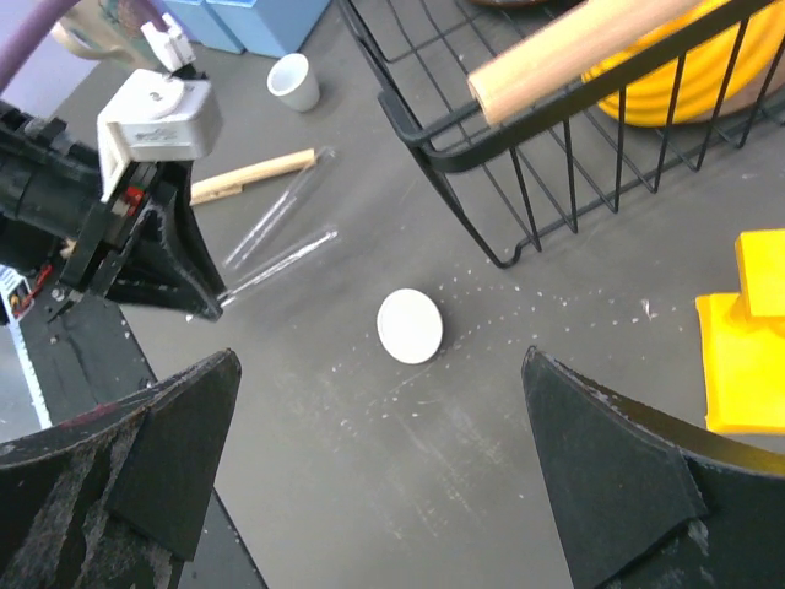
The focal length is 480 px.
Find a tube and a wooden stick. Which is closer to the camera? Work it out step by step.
Tube: pixel (309, 178), depth ≈ 44.8 cm
Wooden stick: pixel (601, 27), depth ≈ 14.6 cm
Comparison: 14.6 < 44.8
Answer: wooden stick
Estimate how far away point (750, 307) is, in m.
0.199
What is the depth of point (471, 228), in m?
0.282
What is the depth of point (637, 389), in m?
0.285
